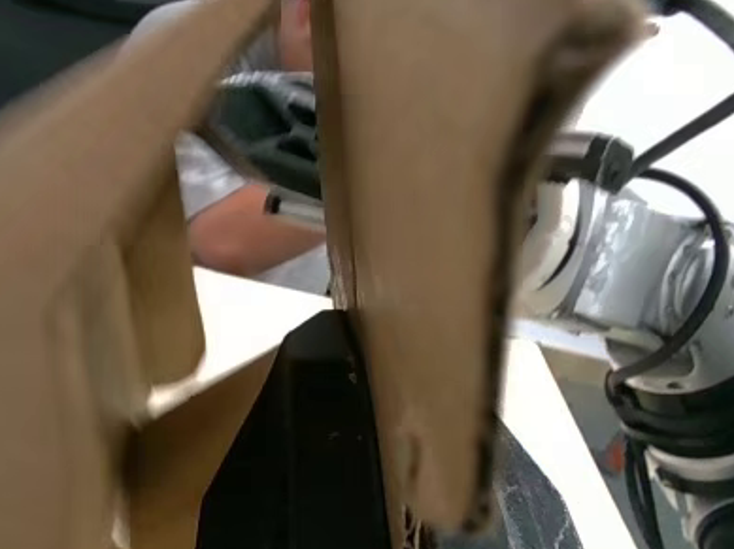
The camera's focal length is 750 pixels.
Input: The surface at column 250, row 515 — depth?
Output: 0.06 m.
Input: Let me know the depth of the surface at column 693, row 500.
Output: 0.34 m.
Input: What depth does the camera see the surface at column 580, row 225 at?
Output: 0.26 m.
Input: Estimate the real-world distance between the surface at column 672, row 332 and the surface at column 693, row 500.
Output: 0.10 m.
Input: Is the surface at column 627, row 446 more in the foreground than the surface at column 672, row 332?
Output: No.
Input: What is the distance between the camera and the surface at column 599, row 331?
Output: 0.29 m.
Input: Please estimate how far the surface at column 580, row 225 lies from the surface at column 600, row 319.
Output: 0.04 m.
Input: Give me the depth of the surface at column 600, row 319.
Output: 0.28 m.
